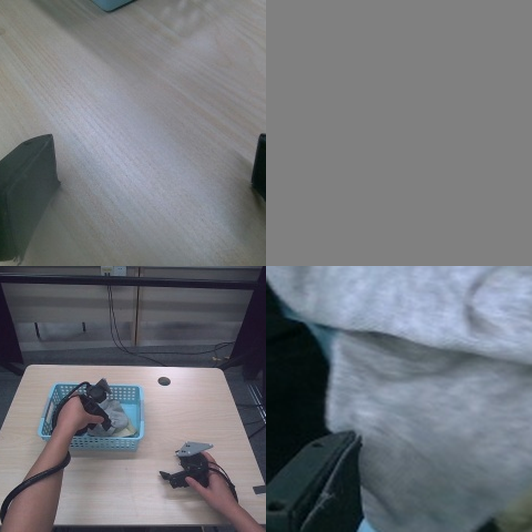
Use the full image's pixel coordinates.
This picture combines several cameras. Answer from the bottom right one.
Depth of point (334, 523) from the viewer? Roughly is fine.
8 cm

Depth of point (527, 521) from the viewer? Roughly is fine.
15 cm

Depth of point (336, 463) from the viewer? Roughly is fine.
9 cm

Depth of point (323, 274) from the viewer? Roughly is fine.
15 cm

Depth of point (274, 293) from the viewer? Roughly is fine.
16 cm

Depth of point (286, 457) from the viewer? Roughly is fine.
16 cm

